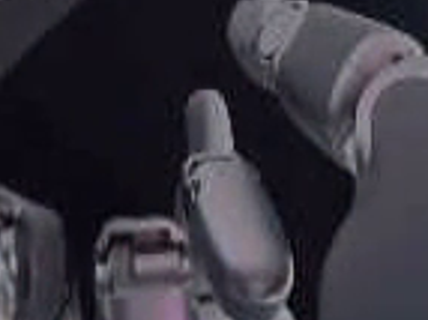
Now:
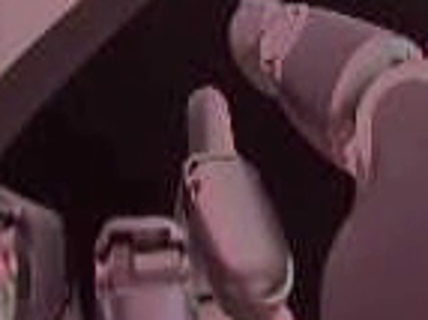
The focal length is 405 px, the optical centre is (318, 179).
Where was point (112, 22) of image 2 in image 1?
out of view
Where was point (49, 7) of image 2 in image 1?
out of view
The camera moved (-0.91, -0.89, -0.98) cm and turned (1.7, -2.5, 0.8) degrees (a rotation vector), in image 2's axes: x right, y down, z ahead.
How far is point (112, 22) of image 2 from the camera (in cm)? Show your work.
Match in image 1: out of view, so can't triangulate
Depth ≈ 29.4 cm
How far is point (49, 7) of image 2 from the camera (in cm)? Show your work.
Match in image 1: out of view, so can't triangulate
Depth ≈ 19.3 cm
